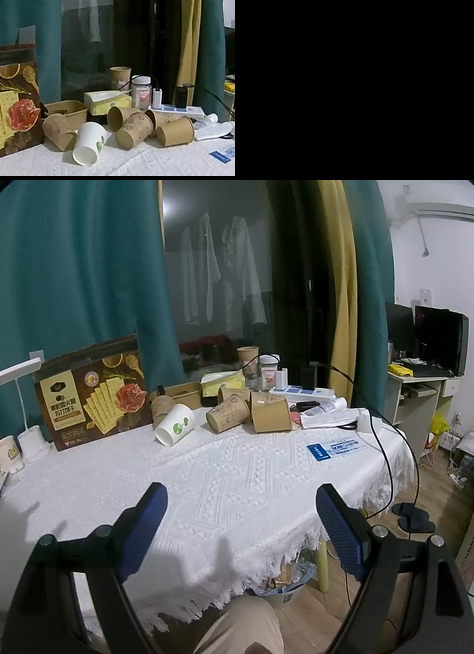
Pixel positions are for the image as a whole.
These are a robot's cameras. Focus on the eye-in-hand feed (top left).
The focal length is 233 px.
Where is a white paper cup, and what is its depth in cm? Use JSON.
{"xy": [89, 143], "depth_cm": 49.3}
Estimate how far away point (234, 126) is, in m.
0.595
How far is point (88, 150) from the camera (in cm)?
48.7
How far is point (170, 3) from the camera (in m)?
1.131
